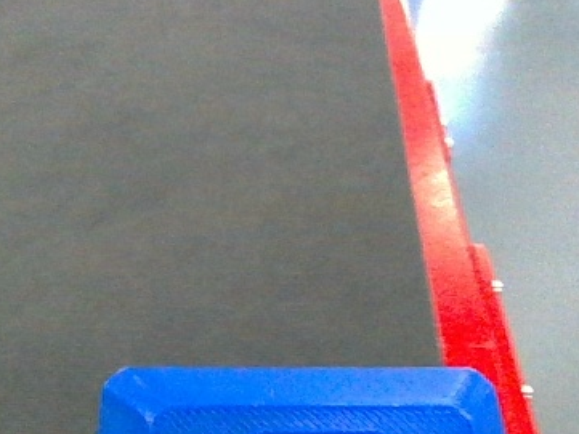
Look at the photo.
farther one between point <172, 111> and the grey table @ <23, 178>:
point <172, 111>
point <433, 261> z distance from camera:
42 cm
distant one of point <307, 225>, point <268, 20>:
point <268, 20>
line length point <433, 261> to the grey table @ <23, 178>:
35 cm
